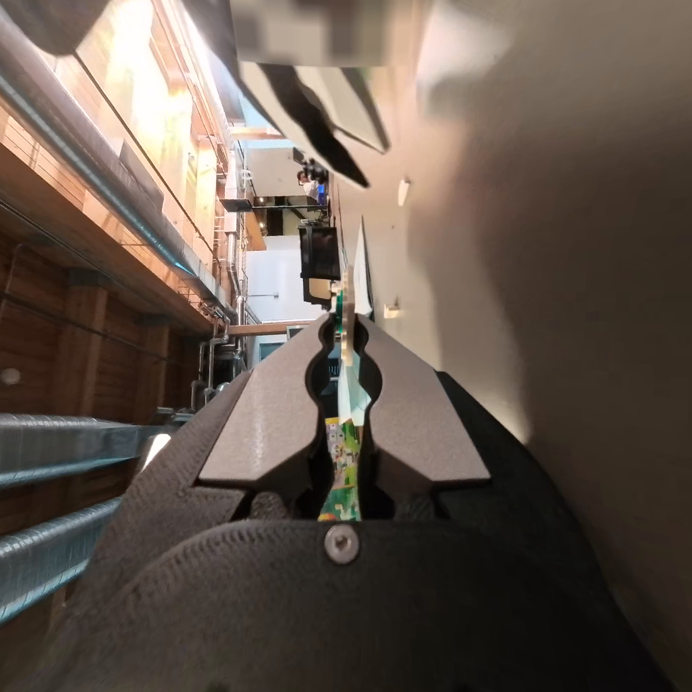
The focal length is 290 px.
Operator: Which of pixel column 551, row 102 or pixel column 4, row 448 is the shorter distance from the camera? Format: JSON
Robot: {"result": "pixel column 551, row 102"}
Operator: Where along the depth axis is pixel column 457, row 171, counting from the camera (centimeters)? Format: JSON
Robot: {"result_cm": 11.2}
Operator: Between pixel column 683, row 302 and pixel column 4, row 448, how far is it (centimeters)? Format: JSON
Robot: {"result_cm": 283.5}
